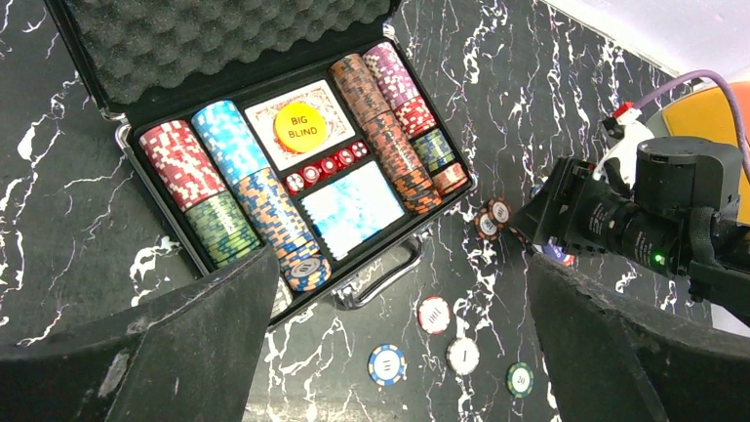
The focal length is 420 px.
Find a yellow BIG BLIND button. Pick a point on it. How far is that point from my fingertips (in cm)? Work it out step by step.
Where the fingertips would meet: at (399, 257), depth ≈ 14.9 cm
Yellow BIG BLIND button: at (299, 125), depth ≈ 40.0 cm
Ahead = object depth − fingertip depth = 40.0 − 14.9 = 25.1 cm
Right of the fingertips ≈ -9.8 cm
Down from the fingertips ≈ -9.5 cm
Total distance = √(ahead² + right² + down²) = √(25.1² + (-9.8)² + (-9.5)²) = 28.6 cm
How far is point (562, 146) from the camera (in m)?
0.626
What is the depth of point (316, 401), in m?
0.392
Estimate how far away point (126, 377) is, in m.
0.070
